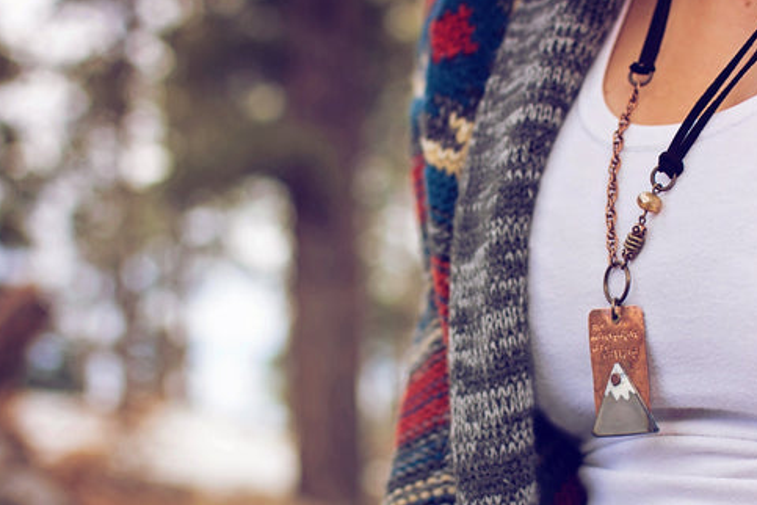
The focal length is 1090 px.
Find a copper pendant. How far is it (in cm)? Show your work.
Location: (621, 372)
Edge pixels: (615, 306), (624, 435)
Size in the image = √((624 − 615)² + (435 − 306)²) = 129 px
Physical size ≈ 6.5 cm
Depth = focal length × physical size / size in the image = 1090 × 6.5 / 129 = 54.9 cm
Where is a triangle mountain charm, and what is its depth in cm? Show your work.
Location: (622, 408)
Edge pixels: (612, 369), (630, 433)
Size in the image = √((630 − 612)² + (433 − 369)²) = 66 px
Physical size ≈ 3.3 cm
Depth = focal length × physical size / size in the image = 1090 × 3.3 / 66 = 54.5 cm
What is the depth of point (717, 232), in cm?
53.1
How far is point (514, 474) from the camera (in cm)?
57.7
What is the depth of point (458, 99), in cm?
66.9
